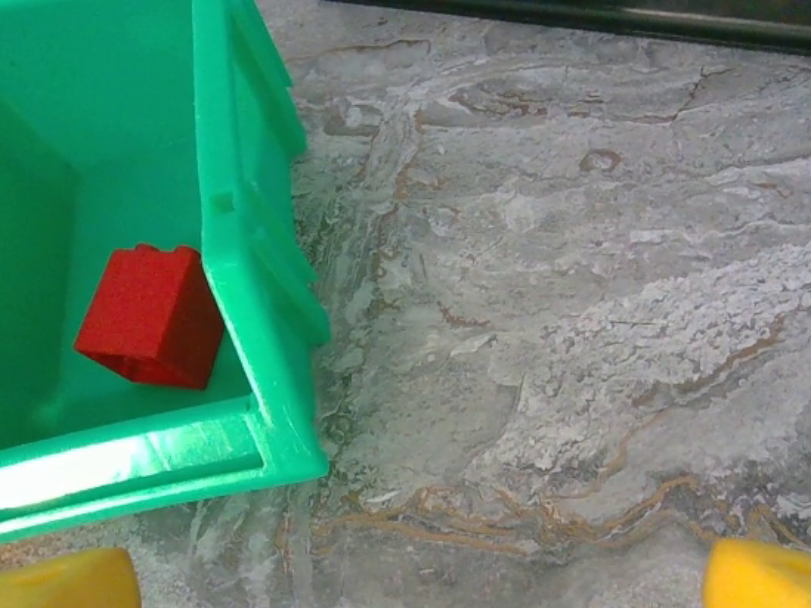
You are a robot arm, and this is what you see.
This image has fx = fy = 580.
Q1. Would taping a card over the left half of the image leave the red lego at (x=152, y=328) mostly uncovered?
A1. no

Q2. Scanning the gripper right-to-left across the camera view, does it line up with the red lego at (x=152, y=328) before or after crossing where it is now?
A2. after

